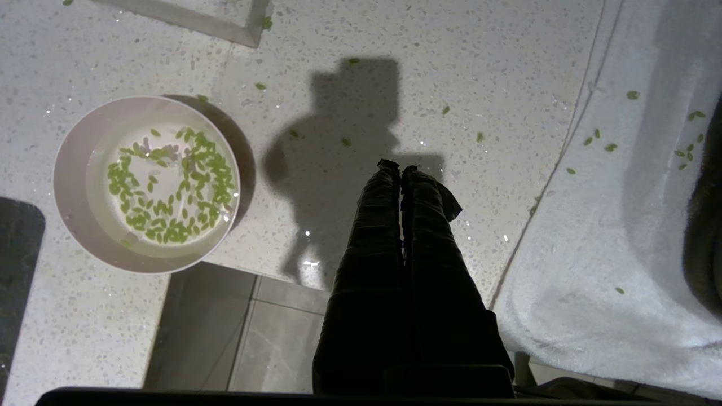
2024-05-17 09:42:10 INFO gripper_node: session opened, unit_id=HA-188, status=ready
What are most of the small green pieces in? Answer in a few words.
In the round bowl.
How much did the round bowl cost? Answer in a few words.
Can't tell from the photo.
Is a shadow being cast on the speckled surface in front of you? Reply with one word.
Yes
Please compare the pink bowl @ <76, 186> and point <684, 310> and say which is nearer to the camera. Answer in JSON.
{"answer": "pink bowl @ <76, 186>"}
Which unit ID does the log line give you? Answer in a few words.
HA-188
